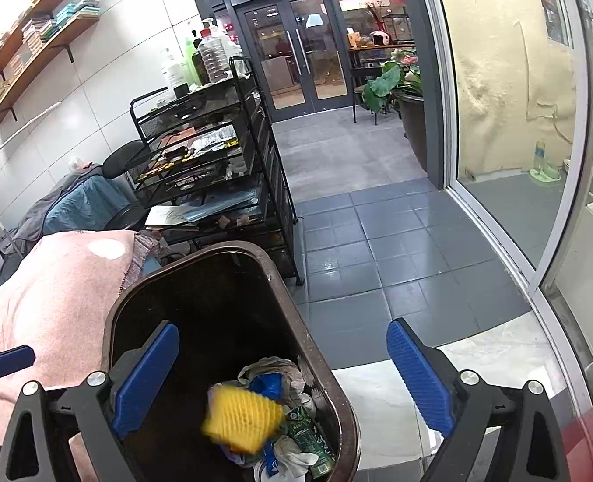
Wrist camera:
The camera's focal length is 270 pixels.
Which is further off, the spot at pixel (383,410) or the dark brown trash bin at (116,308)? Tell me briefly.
Farther: the spot at pixel (383,410)
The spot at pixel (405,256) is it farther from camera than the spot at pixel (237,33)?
Nope
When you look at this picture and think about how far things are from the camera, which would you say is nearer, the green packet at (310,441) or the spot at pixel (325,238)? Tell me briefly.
The green packet at (310,441) is in front.
